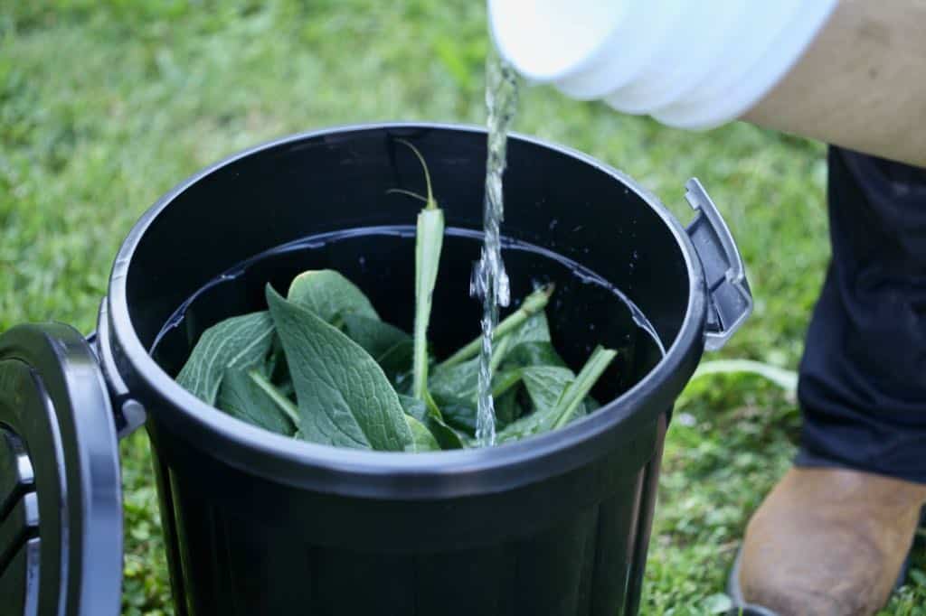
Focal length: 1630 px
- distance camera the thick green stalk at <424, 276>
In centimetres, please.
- 107.7 centimetres
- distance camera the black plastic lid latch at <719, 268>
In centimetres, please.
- 100.1 centimetres
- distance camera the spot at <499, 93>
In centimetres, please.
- 99.8 centimetres
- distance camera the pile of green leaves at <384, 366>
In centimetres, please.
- 111.6 centimetres
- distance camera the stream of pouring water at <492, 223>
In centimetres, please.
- 106.9 centimetres
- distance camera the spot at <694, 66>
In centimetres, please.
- 85.2 centimetres
